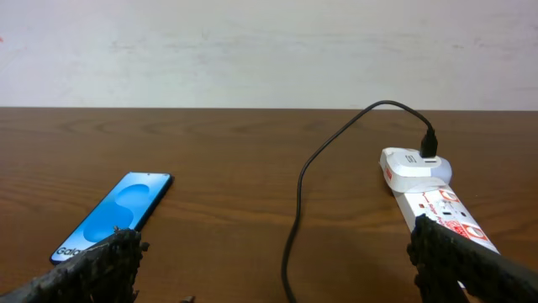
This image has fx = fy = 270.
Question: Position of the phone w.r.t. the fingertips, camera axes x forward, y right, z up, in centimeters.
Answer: 25.1, -17.9, -3.8

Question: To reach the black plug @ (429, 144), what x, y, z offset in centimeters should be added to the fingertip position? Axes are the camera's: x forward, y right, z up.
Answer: 23.1, 19.5, 4.2

